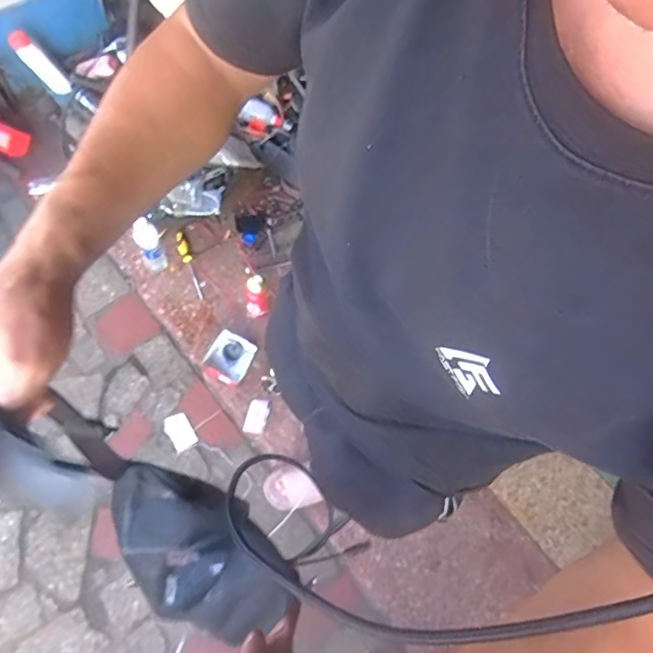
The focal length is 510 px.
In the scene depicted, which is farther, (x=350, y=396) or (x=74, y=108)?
(x=74, y=108)

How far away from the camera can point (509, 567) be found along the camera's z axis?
1.31 meters

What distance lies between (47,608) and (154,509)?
2.993 feet

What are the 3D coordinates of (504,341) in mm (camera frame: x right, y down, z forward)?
(81, 7, 232)

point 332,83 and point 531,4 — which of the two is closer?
point 531,4

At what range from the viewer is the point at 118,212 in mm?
334

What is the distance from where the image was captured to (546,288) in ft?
0.68

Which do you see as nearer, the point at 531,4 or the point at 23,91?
the point at 531,4

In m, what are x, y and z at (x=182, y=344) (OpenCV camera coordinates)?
(-0.416, 0.053, 1.469)

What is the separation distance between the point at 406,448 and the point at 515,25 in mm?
342

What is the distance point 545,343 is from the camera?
21.6cm

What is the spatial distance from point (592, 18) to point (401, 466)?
0.41 meters

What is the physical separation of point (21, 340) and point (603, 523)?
1506mm

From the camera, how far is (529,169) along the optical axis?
198 millimetres

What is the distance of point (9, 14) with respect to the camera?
1537 mm

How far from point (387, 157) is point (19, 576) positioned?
4.696 ft

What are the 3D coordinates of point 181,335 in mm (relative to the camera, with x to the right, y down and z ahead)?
(-422, 27, 1479)

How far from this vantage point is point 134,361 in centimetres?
144.2

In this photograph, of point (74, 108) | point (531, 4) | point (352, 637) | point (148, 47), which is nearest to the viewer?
point (531, 4)

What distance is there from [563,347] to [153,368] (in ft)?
4.47

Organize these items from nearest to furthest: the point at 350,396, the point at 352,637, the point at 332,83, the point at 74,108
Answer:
the point at 332,83 < the point at 350,396 < the point at 352,637 < the point at 74,108

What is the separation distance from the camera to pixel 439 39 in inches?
8.25

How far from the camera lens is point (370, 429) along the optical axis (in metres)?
0.46
